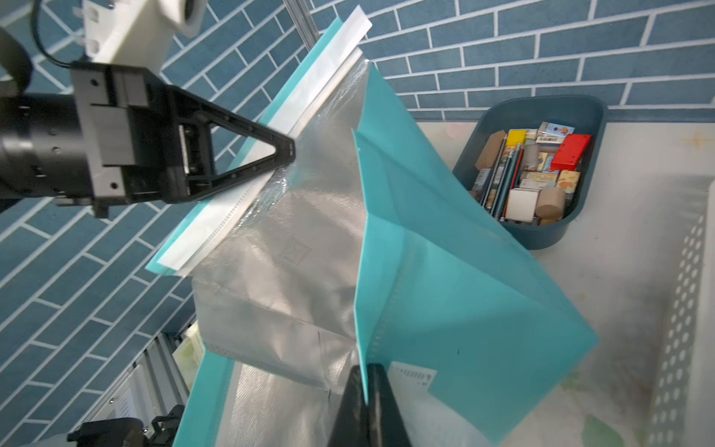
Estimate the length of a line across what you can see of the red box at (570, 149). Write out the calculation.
Physical span ≈ 6.3 cm
Opposite edges: (561, 170), (578, 134)
Span in pixels = √((578 - 561)² + (170 - 134)²) = 40 px
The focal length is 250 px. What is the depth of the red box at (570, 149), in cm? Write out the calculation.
Distance = focal length × physical span / span in pixels = 250 × 6.3 / 40 = 39.4 cm
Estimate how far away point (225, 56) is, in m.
0.55
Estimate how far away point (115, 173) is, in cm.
14.0
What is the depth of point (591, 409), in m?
0.24
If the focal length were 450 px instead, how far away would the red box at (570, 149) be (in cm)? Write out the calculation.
Distance = focal length × physical span / span in pixels = 450 × 6.3 / 40 = 70.9 cm
